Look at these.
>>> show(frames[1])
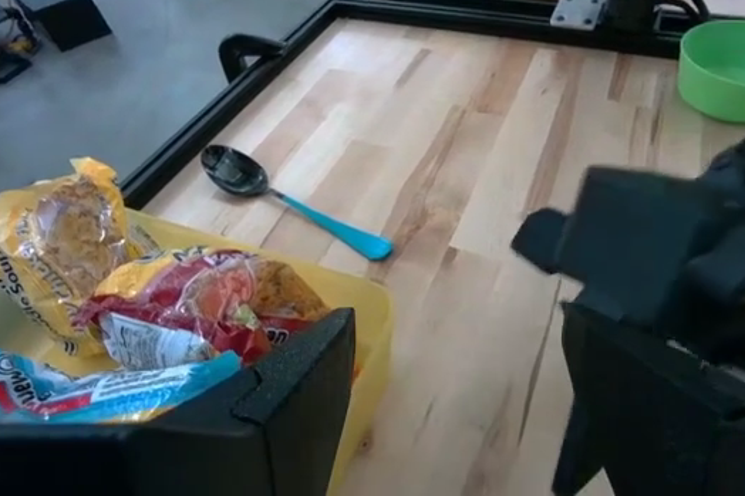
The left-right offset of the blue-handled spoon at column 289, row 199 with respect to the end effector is 0.122 m to the left.
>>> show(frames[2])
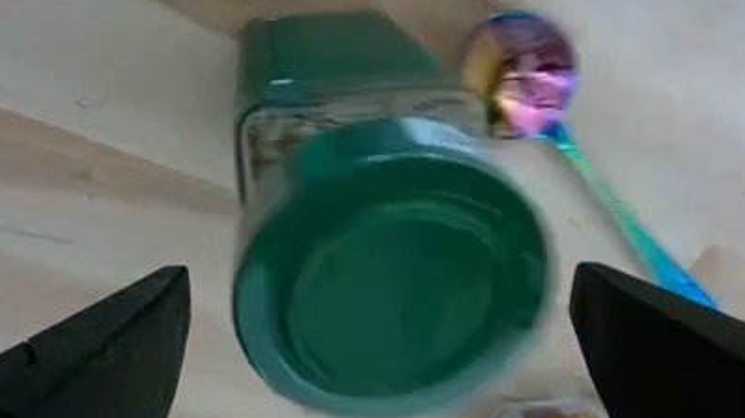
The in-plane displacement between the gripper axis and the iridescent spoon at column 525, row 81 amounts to 0.043 m to the right and 0.025 m up.
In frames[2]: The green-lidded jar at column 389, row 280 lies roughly 0.032 m from the fingertips.
